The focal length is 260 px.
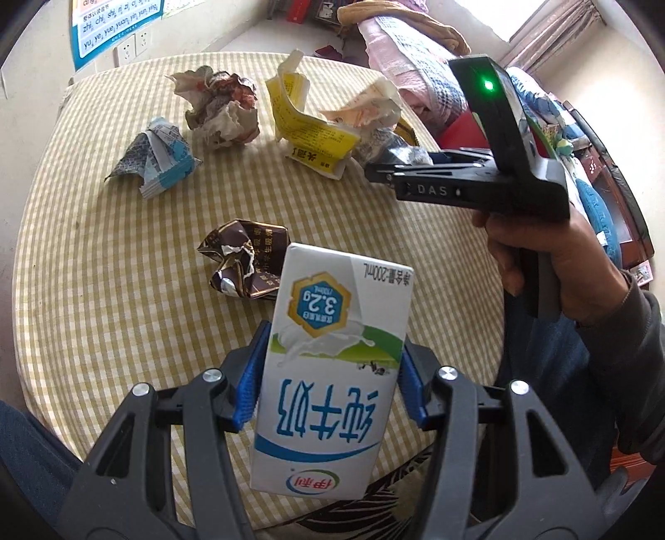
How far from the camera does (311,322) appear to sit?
0.09 m

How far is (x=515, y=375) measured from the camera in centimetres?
20.8

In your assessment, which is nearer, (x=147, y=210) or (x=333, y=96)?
(x=147, y=210)

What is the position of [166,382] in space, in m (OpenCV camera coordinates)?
(-0.104, 0.077, 0.124)

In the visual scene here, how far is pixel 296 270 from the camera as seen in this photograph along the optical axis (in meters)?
0.09

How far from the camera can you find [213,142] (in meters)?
0.18

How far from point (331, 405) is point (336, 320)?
3.1 cm

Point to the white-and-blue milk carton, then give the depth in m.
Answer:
[333, 374], 0.082 m

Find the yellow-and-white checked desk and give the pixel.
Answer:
(104,291)

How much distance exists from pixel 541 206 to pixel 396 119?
15.8cm

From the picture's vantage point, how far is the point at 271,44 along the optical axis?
3.777 feet

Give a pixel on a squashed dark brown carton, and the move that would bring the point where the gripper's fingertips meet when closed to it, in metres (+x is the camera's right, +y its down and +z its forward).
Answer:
[245, 262], offset (-0.047, -0.034, 0.008)

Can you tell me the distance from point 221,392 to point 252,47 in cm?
170.7

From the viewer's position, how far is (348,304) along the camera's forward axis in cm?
8.9

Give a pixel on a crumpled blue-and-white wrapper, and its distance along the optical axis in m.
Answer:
(158,166), 0.147 m

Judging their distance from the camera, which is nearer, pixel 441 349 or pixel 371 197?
pixel 441 349

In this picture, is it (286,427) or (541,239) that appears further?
(541,239)

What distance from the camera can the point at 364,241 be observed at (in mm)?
221

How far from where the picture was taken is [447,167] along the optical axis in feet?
0.53

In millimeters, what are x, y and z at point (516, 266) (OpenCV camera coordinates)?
(145, 5, 162)

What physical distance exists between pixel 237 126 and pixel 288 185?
0.230ft
